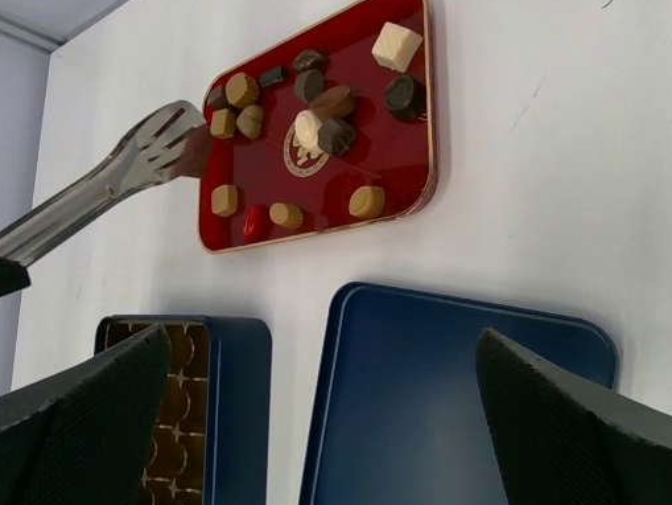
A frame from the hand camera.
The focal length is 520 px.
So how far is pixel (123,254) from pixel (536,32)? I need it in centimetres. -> Roughly 47.6 centimetres.
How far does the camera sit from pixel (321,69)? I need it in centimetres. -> Roughly 42.2 centimetres.
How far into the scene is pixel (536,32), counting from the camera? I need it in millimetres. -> Roughly 313 millimetres.
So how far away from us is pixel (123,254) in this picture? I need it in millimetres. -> Roughly 590 millimetres.
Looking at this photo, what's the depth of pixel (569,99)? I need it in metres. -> Roughly 0.294 metres.
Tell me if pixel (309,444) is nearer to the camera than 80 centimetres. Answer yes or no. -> Yes.
